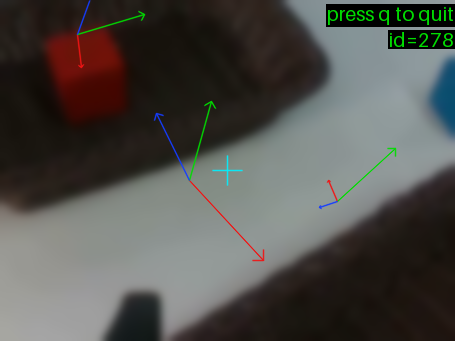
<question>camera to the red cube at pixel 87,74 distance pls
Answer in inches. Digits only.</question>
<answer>20.0</answer>
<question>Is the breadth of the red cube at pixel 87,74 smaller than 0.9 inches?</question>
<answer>no</answer>
